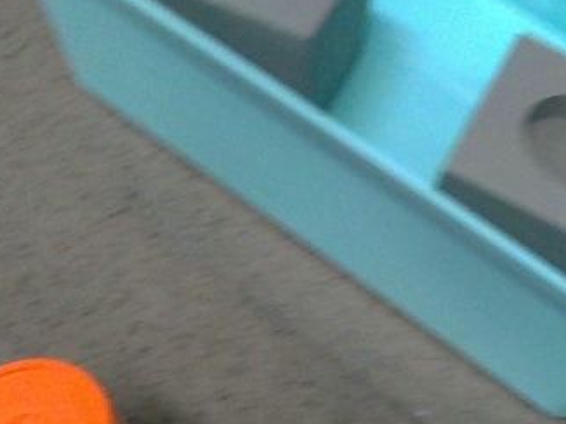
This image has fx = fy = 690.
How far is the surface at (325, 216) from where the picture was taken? 291 mm
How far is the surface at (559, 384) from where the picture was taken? 257 mm
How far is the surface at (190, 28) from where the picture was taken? 263 mm
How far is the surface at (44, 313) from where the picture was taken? 307 mm
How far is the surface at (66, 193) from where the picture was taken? 341 mm
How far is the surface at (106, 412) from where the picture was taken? 205 mm
